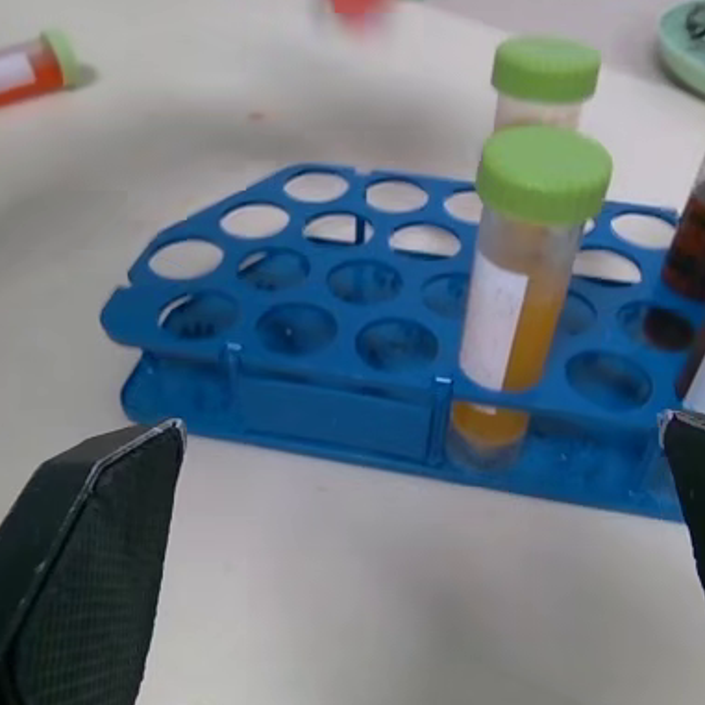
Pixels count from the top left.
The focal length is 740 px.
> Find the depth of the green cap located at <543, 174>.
approximately 18.0 centimetres
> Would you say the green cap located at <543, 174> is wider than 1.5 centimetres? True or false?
true
